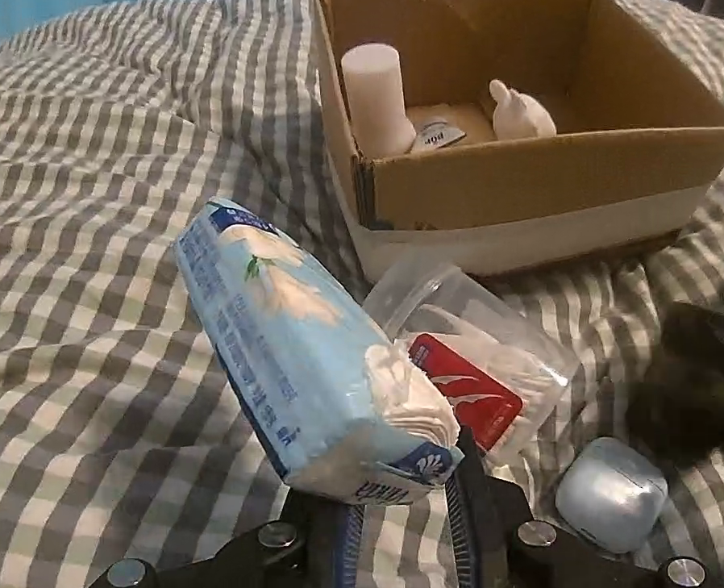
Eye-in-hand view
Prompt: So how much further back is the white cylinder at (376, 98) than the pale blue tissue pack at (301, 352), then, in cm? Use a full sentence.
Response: From the viewpoint, the white cylinder at (376, 98) is farther than the pale blue tissue pack at (301, 352) by approximately 18.3 cm.

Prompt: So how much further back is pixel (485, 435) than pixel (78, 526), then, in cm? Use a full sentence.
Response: From the viewpoint, pixel (485, 435) is farther than pixel (78, 526) by approximately 6.6 cm.

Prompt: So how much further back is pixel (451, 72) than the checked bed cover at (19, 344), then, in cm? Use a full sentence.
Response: From the viewpoint, pixel (451, 72) is farther than the checked bed cover at (19, 344) by approximately 19.2 cm.

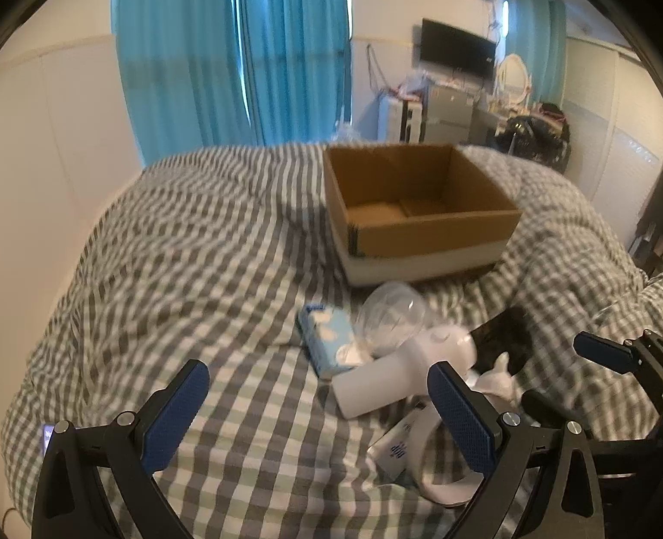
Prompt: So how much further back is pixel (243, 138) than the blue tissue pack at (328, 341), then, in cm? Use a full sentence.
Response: From the viewpoint, pixel (243, 138) is farther than the blue tissue pack at (328, 341) by approximately 178.5 cm.

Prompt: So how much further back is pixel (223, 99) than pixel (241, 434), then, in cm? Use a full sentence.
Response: From the viewpoint, pixel (223, 99) is farther than pixel (241, 434) by approximately 135.0 cm.

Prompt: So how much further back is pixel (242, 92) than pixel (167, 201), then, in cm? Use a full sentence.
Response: From the viewpoint, pixel (242, 92) is farther than pixel (167, 201) by approximately 147.1 cm.

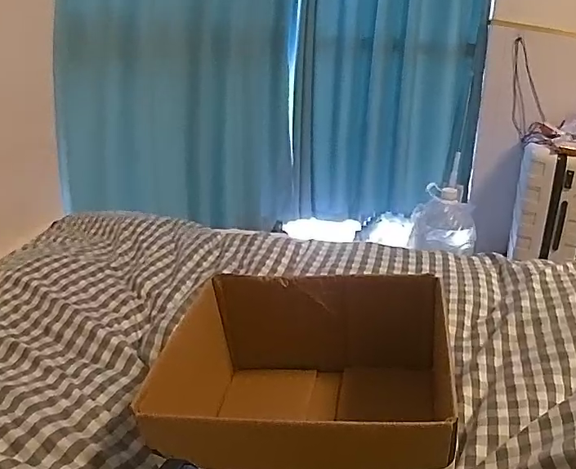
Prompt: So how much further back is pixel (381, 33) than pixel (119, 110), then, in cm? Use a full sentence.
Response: From the viewpoint, pixel (381, 33) is farther than pixel (119, 110) by approximately 96.2 cm.

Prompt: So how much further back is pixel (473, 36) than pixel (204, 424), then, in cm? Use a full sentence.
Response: From the viewpoint, pixel (473, 36) is farther than pixel (204, 424) by approximately 188.3 cm.

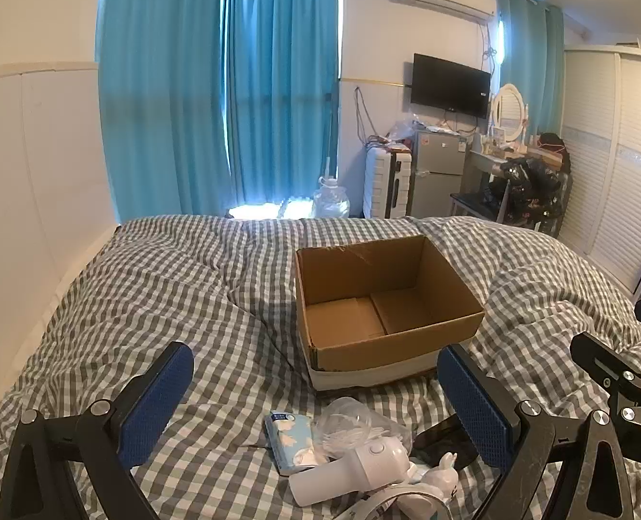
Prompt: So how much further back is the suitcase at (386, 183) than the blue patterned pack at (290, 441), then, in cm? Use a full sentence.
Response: From the viewpoint, the suitcase at (386, 183) is farther than the blue patterned pack at (290, 441) by approximately 178.0 cm.

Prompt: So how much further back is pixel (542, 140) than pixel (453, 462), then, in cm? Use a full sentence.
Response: From the viewpoint, pixel (542, 140) is farther than pixel (453, 462) by approximately 179.9 cm.

